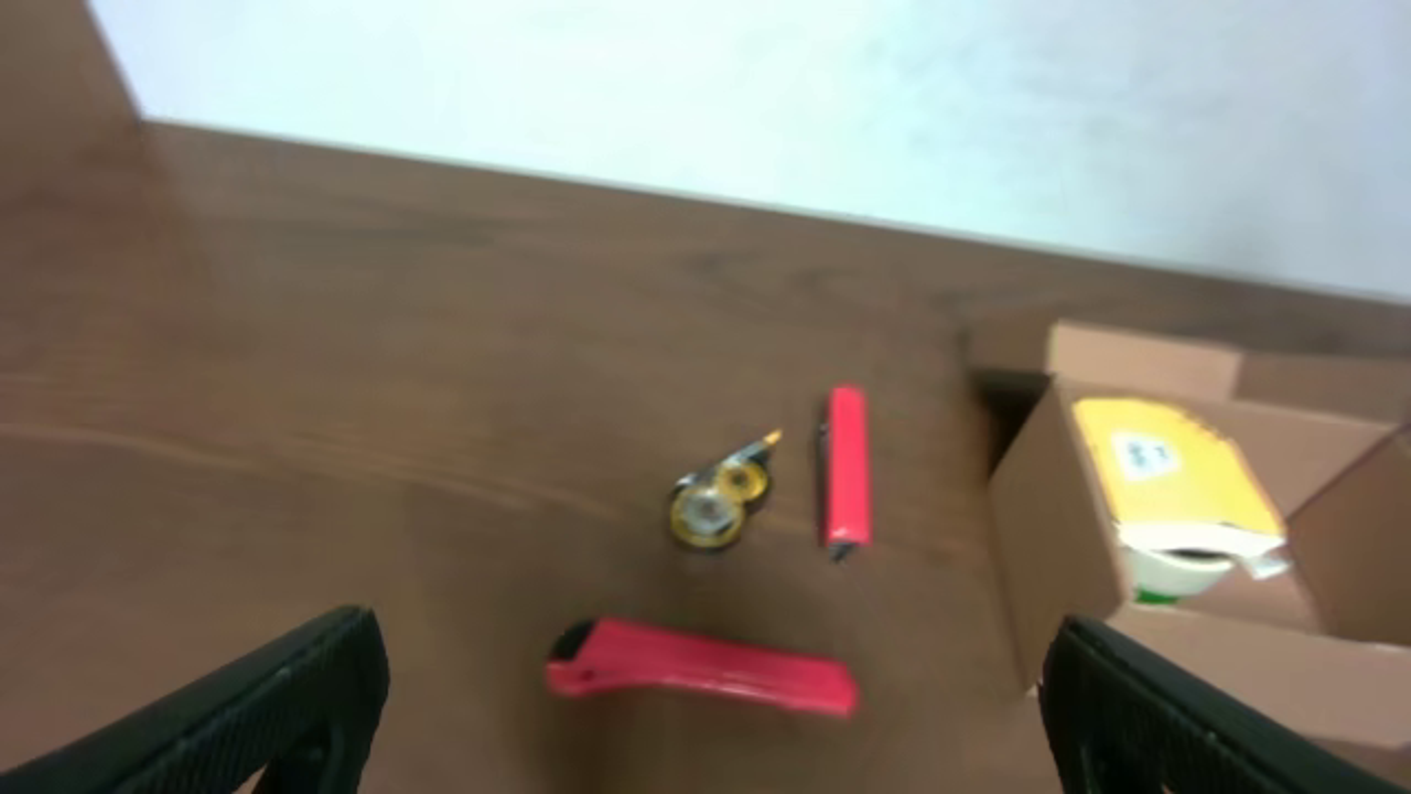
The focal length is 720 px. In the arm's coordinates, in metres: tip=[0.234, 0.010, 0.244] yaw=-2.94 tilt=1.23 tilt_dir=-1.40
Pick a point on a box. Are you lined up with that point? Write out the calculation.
Box: pixel (1290, 638)
Spot straight below the gripper: below the image
Error right in the image ≈ 0.254 m
Error up in the image ≈ 0.091 m
Image right, in the arm's axes = (cos(yaw), sin(yaw)) = (cos(-2.94), sin(-2.94)) = (-0.980, -0.200)
Image up, in the arm's axes = (-sin(yaw), cos(yaw)) = (0.200, -0.980)
Move = error right × image right + error up × image up = 0.254 × (-0.980, -0.200) + 0.091 × (0.200, -0.980) = (-0.231, -0.140) m
New position = tip + move = (0.234, 0.010) + (-0.231, -0.140) = (0.003, -0.130) m
Distance to move = √((-0.231)² + (-0.140)²) = 0.270 m
Lined up (within 0.02 m)? 0.270 ≥ 0.02, so no
